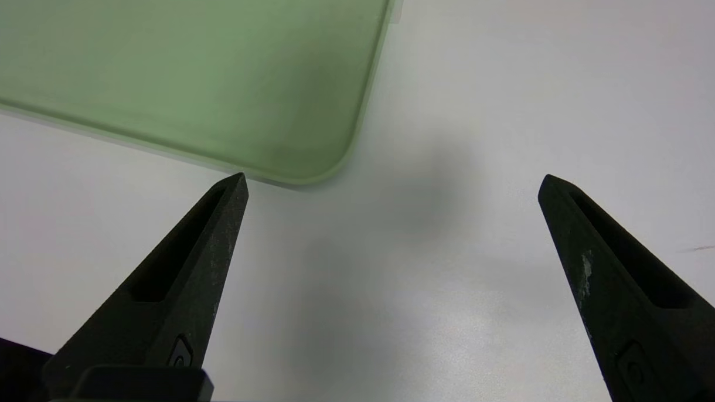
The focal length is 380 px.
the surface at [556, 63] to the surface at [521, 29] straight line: 2.9 centimeters
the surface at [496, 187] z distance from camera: 21.9 centimeters
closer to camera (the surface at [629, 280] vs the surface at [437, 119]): The surface at [629, 280]
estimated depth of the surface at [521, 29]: 22.4 centimeters
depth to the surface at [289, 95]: 23.4 centimeters
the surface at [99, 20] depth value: 25.0 centimeters
